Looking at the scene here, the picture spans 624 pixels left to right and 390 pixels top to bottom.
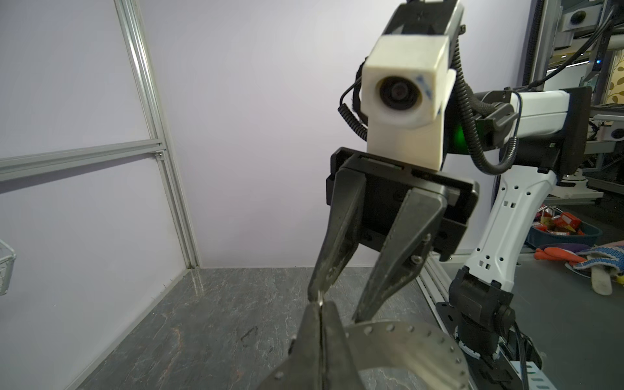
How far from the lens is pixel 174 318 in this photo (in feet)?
1.82

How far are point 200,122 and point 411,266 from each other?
0.71 meters

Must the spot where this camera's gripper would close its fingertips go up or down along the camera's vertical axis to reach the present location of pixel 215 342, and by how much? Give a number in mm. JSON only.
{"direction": "down", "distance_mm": 258}

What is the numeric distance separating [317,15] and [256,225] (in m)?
0.59

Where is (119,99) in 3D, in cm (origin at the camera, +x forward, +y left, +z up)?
(56.0, 50.1, 22.2)

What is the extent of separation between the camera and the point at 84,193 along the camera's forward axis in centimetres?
48.0

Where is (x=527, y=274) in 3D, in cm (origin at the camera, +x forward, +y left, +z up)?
(59.6, -58.0, -20.9)

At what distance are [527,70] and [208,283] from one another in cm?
104.3

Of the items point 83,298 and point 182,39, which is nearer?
point 83,298

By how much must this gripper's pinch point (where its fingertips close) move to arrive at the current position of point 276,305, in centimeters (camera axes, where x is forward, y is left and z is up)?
(47.2, 10.0, -22.4)

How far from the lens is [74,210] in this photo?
46.2 cm

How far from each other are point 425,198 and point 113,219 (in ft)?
2.30

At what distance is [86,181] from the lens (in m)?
0.48

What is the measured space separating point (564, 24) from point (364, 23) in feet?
1.51

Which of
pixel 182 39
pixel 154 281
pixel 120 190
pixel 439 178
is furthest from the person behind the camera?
pixel 154 281

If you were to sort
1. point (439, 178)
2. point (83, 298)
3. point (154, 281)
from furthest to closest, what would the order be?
point (154, 281) > point (83, 298) > point (439, 178)

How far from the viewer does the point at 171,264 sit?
71.4 centimetres

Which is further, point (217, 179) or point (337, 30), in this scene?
point (217, 179)

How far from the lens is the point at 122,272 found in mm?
555

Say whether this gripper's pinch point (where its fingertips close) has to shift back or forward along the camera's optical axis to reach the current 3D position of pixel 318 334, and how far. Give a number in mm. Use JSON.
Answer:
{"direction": "back", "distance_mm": 19}

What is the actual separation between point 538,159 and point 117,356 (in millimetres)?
865

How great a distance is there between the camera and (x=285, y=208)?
71.2 centimetres

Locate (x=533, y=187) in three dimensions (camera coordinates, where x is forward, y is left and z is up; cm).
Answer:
(34.4, -34.3, 0.7)

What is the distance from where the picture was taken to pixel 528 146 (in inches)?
13.29

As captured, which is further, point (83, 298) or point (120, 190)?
point (120, 190)

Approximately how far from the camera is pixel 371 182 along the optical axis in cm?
15.0

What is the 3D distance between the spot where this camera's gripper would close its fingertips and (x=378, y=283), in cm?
3.8
